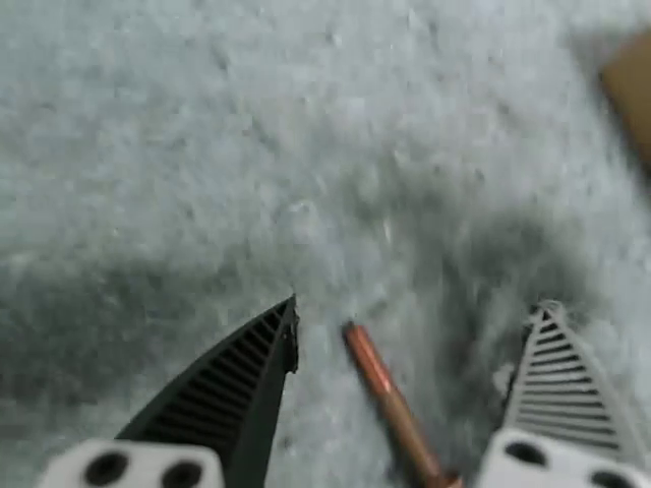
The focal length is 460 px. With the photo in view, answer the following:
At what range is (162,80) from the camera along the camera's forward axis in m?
0.22

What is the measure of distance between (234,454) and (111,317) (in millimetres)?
113

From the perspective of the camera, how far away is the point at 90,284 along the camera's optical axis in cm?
17.4

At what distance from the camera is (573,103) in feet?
0.91

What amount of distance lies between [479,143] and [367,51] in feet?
0.26

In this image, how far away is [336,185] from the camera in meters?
0.22

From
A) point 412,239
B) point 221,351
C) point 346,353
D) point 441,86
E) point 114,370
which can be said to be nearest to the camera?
point 221,351

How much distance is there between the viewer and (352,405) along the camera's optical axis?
18.0 centimetres

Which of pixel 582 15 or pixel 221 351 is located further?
pixel 582 15

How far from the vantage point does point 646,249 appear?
24.3 centimetres

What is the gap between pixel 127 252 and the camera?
0.596 feet

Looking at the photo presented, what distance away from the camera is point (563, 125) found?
266 millimetres

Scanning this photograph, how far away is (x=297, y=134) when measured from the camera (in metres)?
0.22

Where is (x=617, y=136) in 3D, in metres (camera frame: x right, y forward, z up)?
(0.174, 0.273, 0.064)

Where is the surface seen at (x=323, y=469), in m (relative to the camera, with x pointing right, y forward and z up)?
(-0.001, 0.169, -0.082)

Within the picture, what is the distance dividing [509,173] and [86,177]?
0.664 feet

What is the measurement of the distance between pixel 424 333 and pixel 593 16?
27.2cm

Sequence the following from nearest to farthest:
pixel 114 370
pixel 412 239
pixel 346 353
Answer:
pixel 114 370, pixel 346 353, pixel 412 239

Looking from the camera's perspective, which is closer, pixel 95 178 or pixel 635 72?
pixel 95 178

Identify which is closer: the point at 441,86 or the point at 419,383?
the point at 419,383

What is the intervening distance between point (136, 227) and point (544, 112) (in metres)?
0.23

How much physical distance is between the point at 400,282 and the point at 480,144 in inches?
3.77

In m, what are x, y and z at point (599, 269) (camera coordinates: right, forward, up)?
(0.137, 0.231, -0.013)
